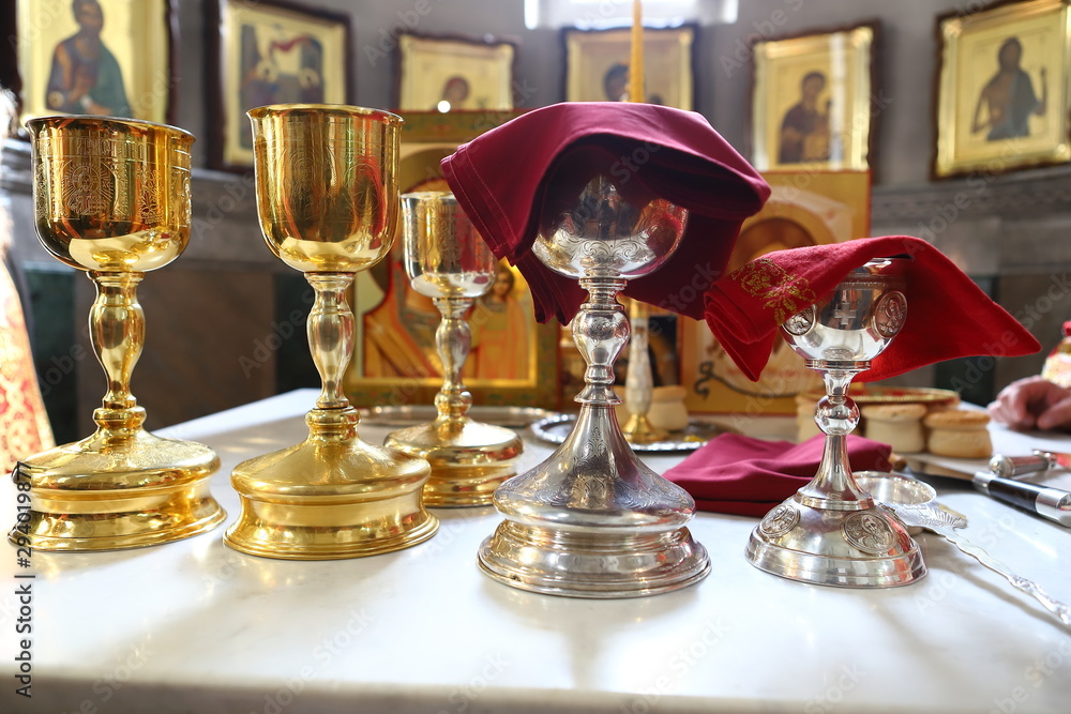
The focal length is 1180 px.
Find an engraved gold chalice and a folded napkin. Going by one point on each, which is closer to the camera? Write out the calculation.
Engraved gold chalice: at (330, 248), depth ≈ 77.8 cm
Folded napkin: at (820, 271), depth ≈ 70.0 cm
Comparison: 70.0 < 77.8
Closer: folded napkin
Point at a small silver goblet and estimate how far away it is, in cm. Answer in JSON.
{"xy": [594, 465], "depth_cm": 73.6}
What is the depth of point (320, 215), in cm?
77.1
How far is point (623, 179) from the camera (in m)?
0.705
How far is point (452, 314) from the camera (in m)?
0.989
